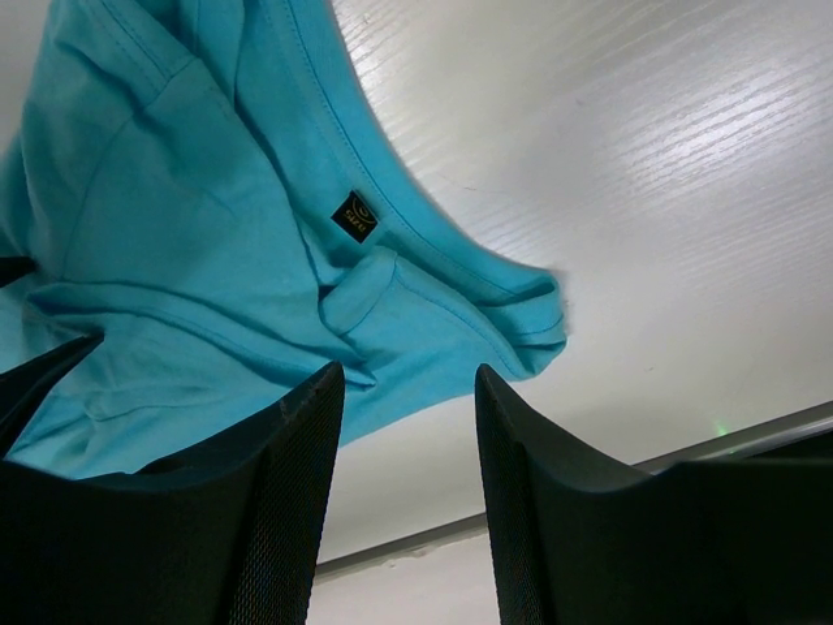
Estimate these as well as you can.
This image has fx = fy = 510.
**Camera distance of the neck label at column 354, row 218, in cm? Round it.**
About 20 cm.

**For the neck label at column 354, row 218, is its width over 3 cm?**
No.

